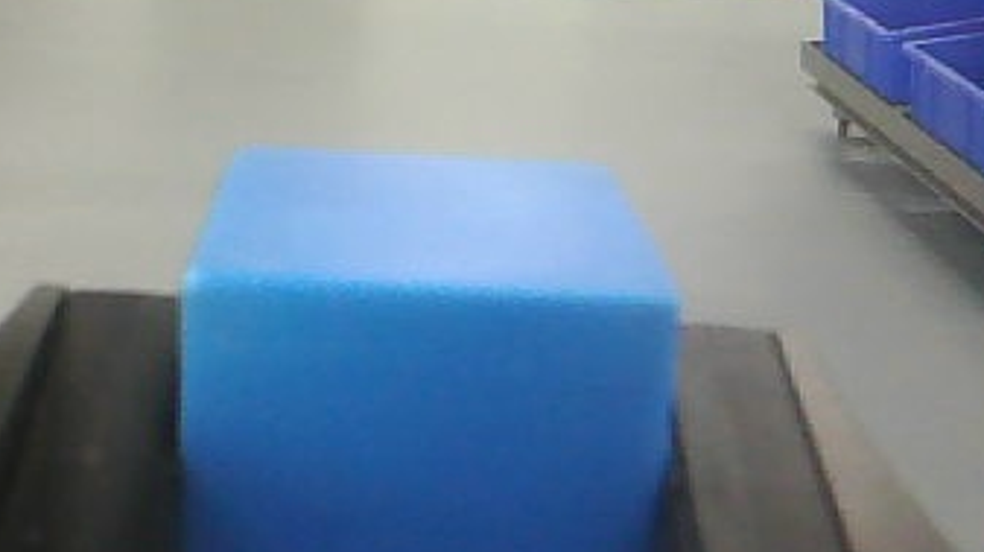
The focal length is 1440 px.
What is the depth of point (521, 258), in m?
0.09
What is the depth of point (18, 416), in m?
0.09
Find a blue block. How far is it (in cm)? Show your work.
Pixel: (430, 343)
Endpoints: (185, 430), (669, 446)
Apparent size = √((669 - 185)² + (446 - 430)²) = 484 px
Real size ≈ 3.2 cm
Depth = focal length · real size / apparent size = 1440 · 3.2 / 484 = 9.5 cm
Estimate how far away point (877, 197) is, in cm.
286.2
